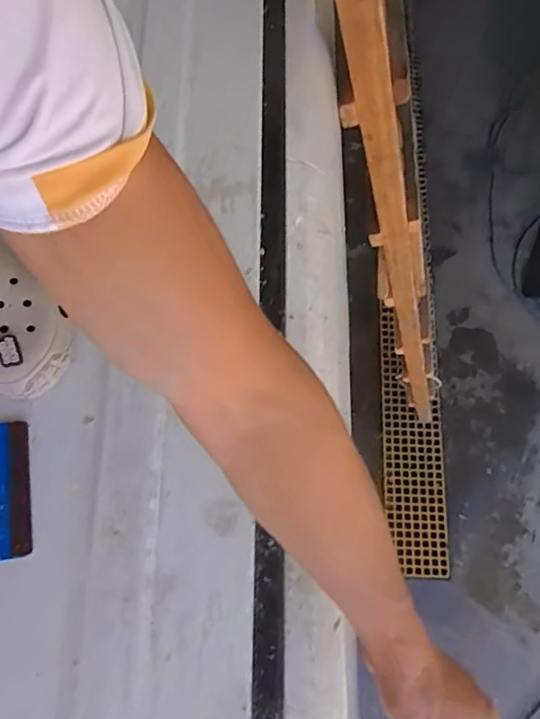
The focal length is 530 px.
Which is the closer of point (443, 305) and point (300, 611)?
point (300, 611)

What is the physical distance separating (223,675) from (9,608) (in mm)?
203

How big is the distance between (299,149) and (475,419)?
2.003 meters

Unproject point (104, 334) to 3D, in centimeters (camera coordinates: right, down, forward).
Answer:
(-7.6, -1.1, 24.1)

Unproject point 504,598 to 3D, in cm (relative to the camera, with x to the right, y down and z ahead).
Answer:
(95.5, 98.0, 217.9)

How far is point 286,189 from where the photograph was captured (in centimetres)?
62.2

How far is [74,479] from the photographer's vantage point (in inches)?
19.96

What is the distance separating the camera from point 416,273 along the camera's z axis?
1279 millimetres

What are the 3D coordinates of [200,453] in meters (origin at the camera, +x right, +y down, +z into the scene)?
(-0.070, 0.095, 0.530)

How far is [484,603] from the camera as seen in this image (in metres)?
2.201

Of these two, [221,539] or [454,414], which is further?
[454,414]

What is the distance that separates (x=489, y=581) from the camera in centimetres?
220.9

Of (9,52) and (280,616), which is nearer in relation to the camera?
(9,52)

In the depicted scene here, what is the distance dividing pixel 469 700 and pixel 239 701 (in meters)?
0.199

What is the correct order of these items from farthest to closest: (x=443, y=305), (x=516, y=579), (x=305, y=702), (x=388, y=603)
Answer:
(x=443, y=305) → (x=516, y=579) → (x=305, y=702) → (x=388, y=603)

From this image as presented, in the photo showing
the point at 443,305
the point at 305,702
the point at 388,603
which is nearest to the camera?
the point at 388,603

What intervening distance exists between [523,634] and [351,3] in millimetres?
2443

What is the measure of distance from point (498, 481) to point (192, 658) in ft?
6.991

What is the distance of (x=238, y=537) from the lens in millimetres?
511

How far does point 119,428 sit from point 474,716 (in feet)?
1.256

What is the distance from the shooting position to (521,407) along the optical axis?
238.3 cm

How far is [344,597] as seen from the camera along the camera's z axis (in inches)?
14.25

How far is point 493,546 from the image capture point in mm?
2245
